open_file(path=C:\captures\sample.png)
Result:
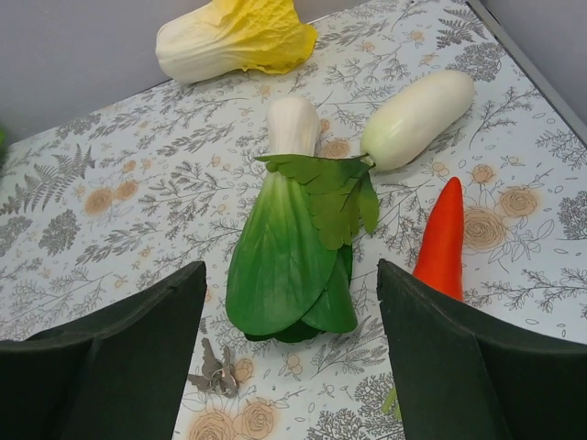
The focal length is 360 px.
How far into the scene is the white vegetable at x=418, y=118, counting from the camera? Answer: 30.9 cm.
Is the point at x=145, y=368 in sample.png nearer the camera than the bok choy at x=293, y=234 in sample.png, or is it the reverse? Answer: The point at x=145, y=368 in sample.png.
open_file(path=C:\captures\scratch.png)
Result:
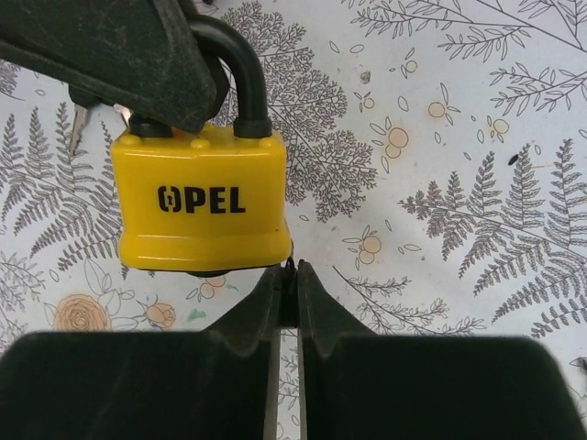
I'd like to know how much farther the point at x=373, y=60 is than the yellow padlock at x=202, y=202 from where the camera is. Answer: 10.1 cm.
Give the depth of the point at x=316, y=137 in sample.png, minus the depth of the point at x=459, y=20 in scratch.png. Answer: 17.3 cm.
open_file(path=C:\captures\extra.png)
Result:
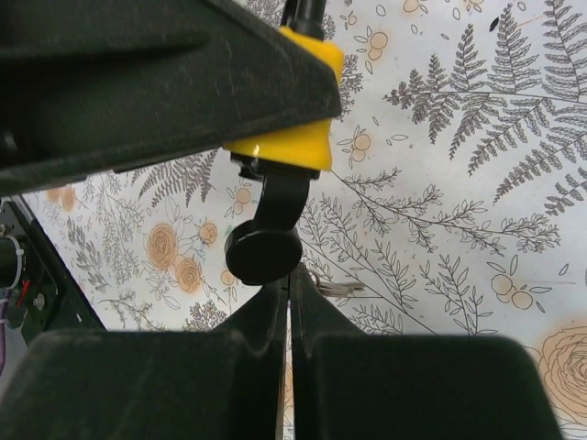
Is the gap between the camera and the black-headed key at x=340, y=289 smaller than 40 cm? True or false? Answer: True.
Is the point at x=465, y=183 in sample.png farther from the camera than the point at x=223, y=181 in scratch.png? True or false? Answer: True.
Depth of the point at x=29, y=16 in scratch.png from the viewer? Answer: 7.0 cm.
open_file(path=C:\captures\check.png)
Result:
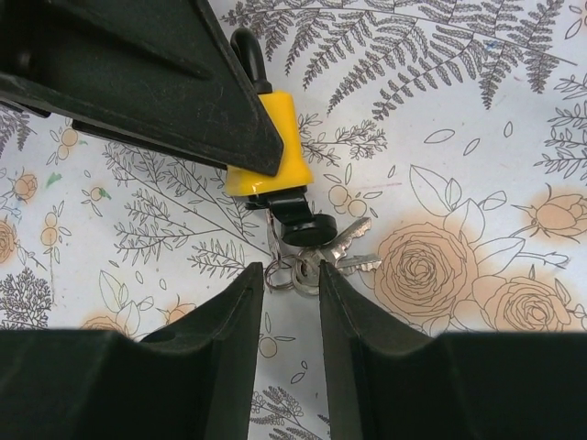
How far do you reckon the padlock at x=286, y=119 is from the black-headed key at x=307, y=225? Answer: 3.9 cm.
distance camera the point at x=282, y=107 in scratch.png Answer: 20.1 cm.
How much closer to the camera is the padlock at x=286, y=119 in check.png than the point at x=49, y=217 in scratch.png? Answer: 10.4 cm.
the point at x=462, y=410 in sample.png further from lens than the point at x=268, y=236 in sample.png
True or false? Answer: False.
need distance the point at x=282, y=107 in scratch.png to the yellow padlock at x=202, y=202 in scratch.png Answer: 12.7 cm.
